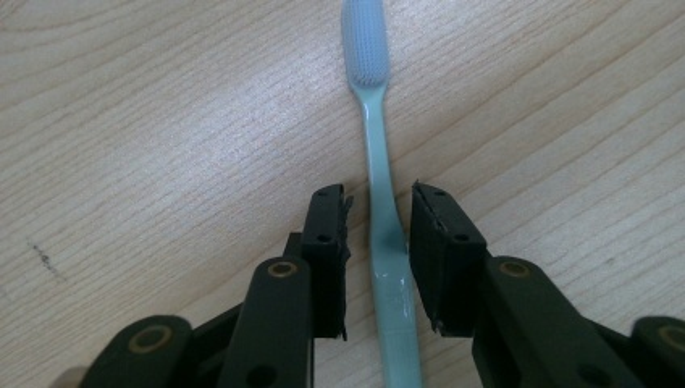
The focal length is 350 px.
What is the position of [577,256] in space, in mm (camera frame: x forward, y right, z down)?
(115, 77, 20)

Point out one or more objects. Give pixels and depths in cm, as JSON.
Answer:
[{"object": "wood-grain table", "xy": [163, 122], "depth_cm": 11.2}, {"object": "toothbrush", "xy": [385, 201], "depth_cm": 10.2}]

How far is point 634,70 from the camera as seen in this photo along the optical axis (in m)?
0.105

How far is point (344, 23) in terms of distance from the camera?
0.104m

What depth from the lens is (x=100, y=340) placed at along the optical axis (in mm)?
126

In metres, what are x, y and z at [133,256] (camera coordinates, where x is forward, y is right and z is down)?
(0.120, -0.072, 0.021)

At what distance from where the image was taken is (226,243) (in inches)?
4.66

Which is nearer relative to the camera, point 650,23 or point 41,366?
point 650,23

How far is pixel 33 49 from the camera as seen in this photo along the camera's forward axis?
10.9 centimetres

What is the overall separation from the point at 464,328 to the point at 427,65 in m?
0.075

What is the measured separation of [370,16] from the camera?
0.100 meters

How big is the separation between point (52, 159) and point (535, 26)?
0.521ft

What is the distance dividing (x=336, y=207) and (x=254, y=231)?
0.045 metres

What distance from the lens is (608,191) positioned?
11.1 cm

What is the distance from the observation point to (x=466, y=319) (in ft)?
0.253

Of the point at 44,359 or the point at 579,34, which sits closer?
the point at 579,34

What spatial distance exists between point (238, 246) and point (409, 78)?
0.078 metres
